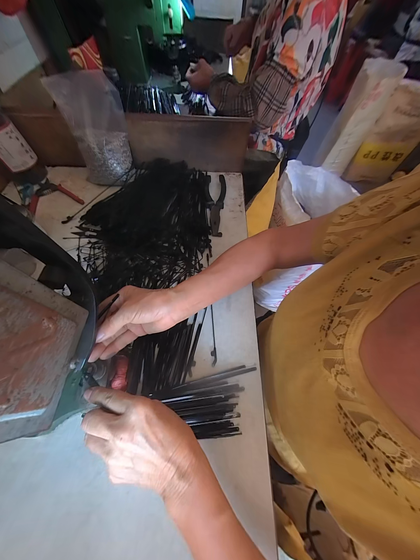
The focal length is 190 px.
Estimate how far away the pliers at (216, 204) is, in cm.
44.6
